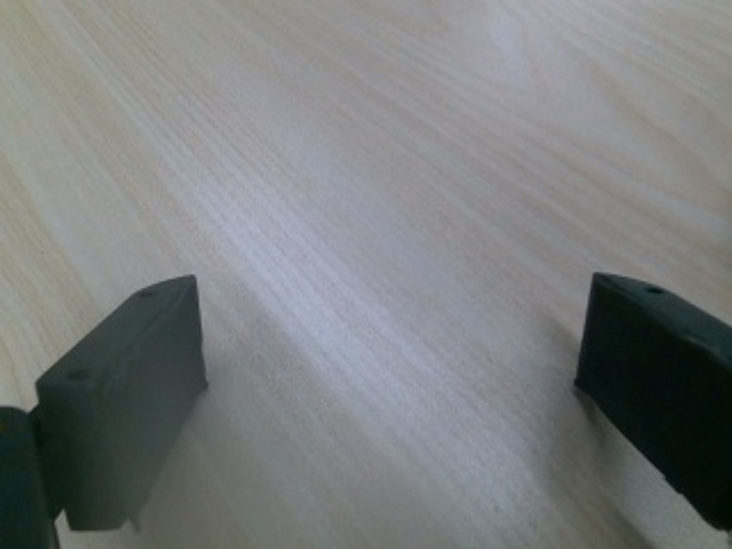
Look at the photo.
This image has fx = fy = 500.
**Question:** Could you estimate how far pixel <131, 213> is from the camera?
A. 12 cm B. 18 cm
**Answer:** A

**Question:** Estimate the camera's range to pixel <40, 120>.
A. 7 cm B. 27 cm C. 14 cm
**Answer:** C

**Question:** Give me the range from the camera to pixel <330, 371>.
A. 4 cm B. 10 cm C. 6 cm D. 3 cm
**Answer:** B

